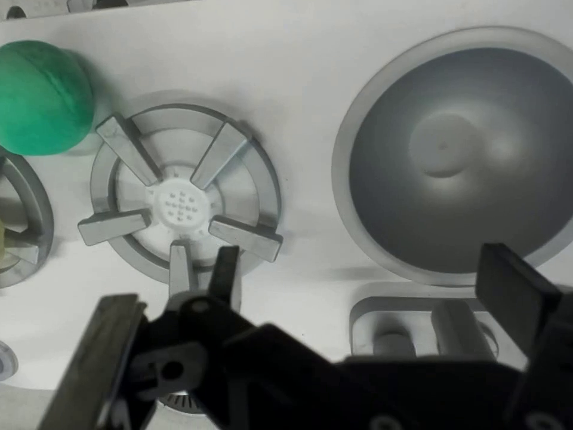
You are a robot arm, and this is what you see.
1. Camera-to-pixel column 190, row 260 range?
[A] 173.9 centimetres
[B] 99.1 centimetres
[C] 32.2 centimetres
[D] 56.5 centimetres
[C]
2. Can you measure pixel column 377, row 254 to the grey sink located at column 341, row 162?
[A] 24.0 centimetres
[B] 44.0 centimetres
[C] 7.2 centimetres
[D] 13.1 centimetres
[C]
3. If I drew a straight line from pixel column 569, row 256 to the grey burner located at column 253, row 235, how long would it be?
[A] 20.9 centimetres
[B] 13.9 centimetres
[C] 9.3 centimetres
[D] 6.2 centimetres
[A]
